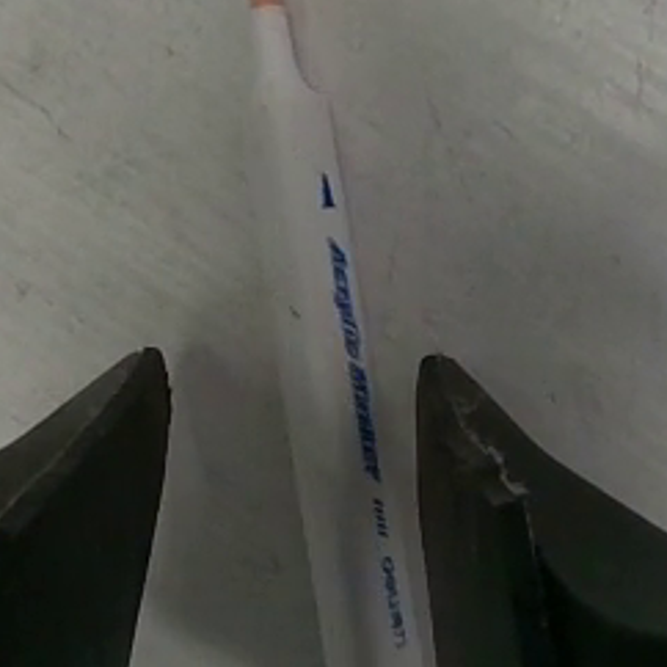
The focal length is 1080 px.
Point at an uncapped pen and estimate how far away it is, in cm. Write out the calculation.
Pixel: (340, 373)
Edges: (278, 373), (368, 358)
Size in pixels = √((368 − 278)² + (373 − 358)²) = 91 px
Physical size ≈ 1.3 cm
Depth = focal length × physical size ÷ size in pixels = 1080 × 1.3 ÷ 91 = 15.4 cm
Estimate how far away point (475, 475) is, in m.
0.101
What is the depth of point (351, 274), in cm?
15.3
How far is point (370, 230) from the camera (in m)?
0.153
